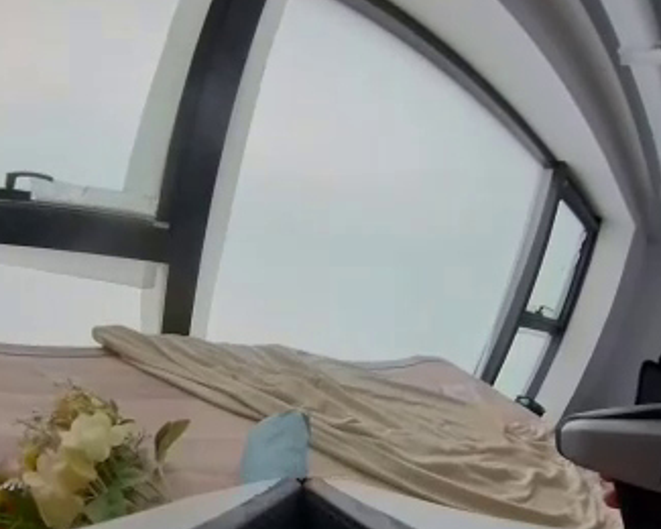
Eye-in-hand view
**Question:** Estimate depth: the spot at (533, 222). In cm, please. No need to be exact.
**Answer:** 160 cm

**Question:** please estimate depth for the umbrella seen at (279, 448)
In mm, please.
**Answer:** 231 mm

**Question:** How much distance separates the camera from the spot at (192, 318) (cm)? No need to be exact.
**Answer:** 74 cm

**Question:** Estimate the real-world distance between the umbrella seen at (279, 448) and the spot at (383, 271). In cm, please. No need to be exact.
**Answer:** 95 cm

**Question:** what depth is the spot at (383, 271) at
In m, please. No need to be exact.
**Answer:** 1.14 m

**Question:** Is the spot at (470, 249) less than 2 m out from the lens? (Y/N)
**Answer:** Y

